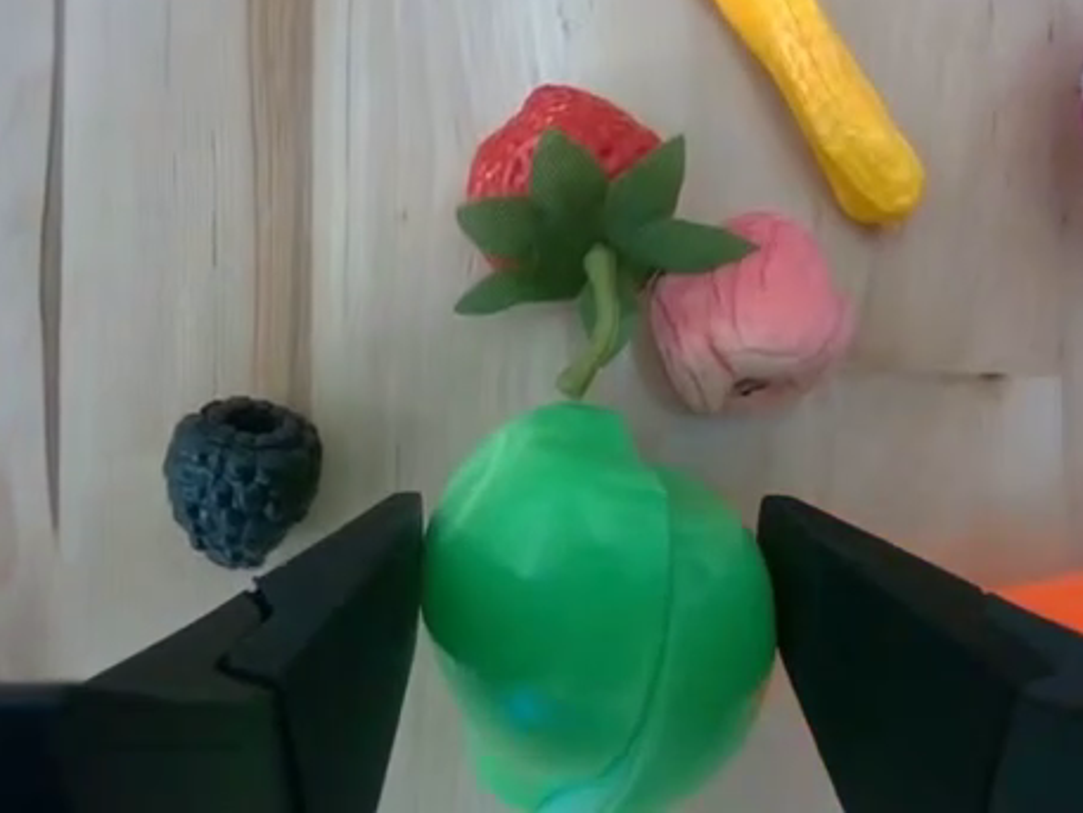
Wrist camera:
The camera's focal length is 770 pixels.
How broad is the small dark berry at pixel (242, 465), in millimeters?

22

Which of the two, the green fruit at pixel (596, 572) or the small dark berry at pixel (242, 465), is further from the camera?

small dark berry

